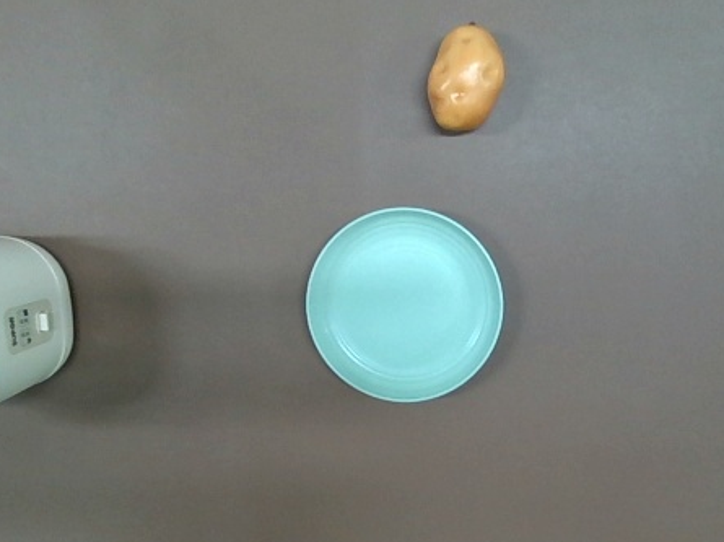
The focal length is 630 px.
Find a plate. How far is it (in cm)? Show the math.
Pixel: (402, 287)
Edge pixels: (306, 305), (501, 305)
Size in the image = 501 - 306 = 195 px
Real size ≈ 19.6 cm
Depth = focal length × real size / size in the image = 630 × 19.6 / 195 = 63.3 cm
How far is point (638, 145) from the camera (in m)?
0.606
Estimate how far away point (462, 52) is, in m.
0.550
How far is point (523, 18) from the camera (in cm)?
58.9
